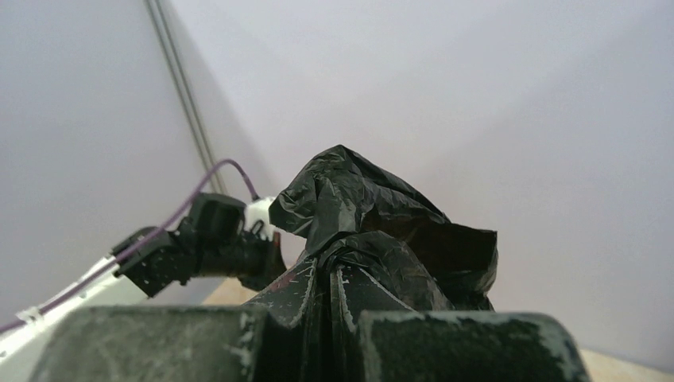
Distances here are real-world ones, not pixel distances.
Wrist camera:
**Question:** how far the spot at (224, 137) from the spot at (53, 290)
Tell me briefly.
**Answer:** Close to 523 mm.

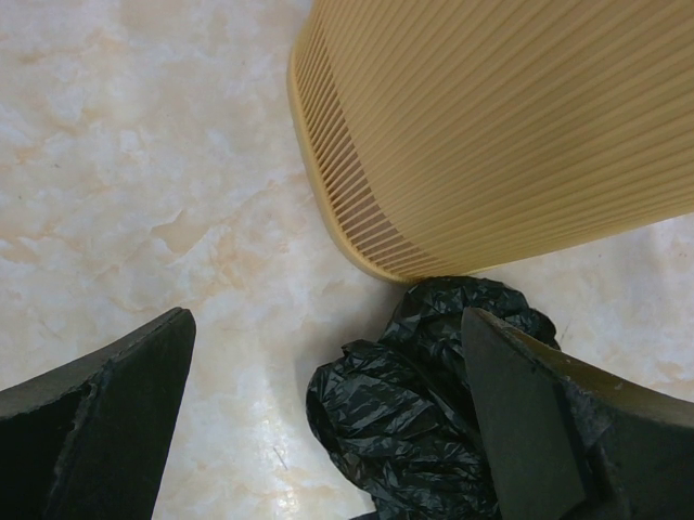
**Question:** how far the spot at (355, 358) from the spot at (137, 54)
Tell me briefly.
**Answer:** Close to 282 mm.

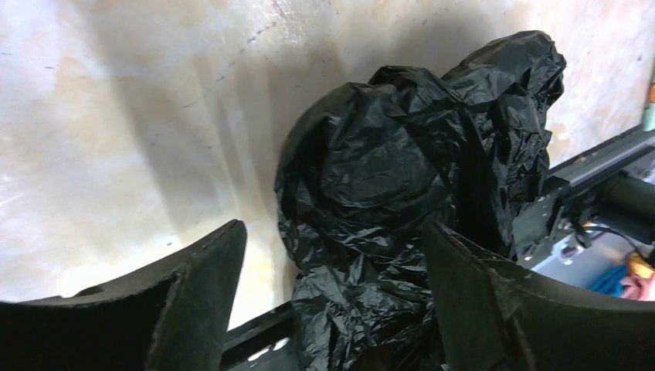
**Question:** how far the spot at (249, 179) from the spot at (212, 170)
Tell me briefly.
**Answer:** Close to 19 mm.

